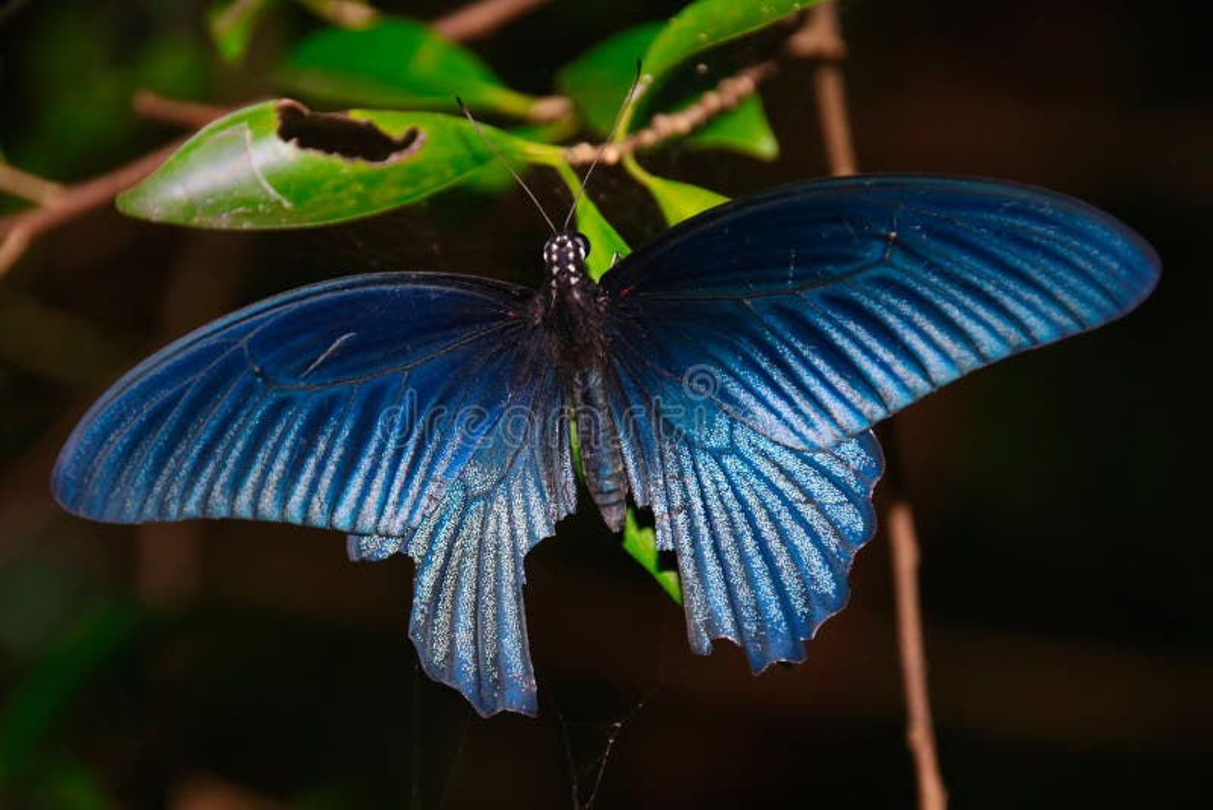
estimated width of the green leaf at x=316, y=167:
1.4 centimetres
length estimate for the green leaf at x=316, y=167:
5.2 centimetres
distance camera to the green leaf at x=316, y=167:
20.4 centimetres
